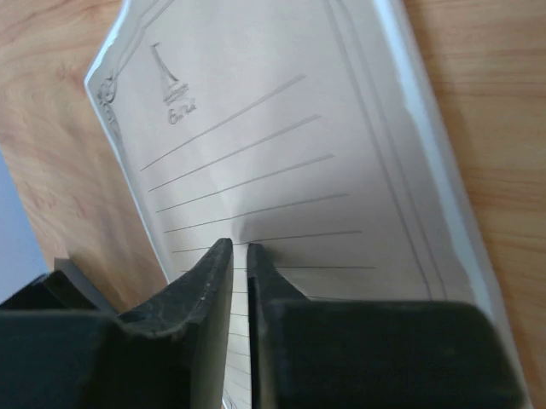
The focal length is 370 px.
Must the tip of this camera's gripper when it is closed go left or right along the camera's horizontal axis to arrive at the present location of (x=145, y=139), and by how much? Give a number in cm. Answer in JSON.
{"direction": "left", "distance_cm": 5.2}

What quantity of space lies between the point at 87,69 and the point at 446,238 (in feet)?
0.669

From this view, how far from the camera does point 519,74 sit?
0.073 m

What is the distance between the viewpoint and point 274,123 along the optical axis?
0.120 meters

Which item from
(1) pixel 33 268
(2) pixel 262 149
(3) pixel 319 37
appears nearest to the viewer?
(3) pixel 319 37

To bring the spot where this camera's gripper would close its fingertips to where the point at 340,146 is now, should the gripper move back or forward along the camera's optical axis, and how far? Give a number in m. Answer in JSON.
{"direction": "back", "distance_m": 0.043}

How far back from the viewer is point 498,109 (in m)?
0.077

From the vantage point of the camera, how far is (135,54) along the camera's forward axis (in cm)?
16.2

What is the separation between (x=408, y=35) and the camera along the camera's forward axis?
0.272ft

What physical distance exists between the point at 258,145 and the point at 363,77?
46mm

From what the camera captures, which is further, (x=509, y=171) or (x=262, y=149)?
(x=262, y=149)

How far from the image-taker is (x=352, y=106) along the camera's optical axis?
0.324 feet

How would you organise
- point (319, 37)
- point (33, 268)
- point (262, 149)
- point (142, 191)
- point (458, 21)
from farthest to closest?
point (33, 268)
point (142, 191)
point (262, 149)
point (319, 37)
point (458, 21)

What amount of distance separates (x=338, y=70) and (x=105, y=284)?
331 millimetres

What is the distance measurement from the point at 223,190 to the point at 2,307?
177 millimetres

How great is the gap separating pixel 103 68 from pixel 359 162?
0.503 ft

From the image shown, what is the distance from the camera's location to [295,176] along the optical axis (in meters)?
0.122

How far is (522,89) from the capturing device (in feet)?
0.240

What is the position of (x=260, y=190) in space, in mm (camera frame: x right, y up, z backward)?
(-5, 5, -136)

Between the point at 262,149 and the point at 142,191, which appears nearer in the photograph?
the point at 262,149

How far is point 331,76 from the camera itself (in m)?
0.099

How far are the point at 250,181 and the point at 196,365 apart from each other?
0.076 meters

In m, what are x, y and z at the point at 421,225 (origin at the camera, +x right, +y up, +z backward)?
(0.038, -0.005, -0.097)

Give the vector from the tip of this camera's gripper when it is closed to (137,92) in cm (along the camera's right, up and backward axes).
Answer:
(-5.1, 7.1, -2.4)

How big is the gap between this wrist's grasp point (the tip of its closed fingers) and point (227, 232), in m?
0.016

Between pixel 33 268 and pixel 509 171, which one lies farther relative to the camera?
pixel 33 268

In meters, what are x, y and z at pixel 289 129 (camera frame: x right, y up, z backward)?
(0.005, 0.024, -0.116)
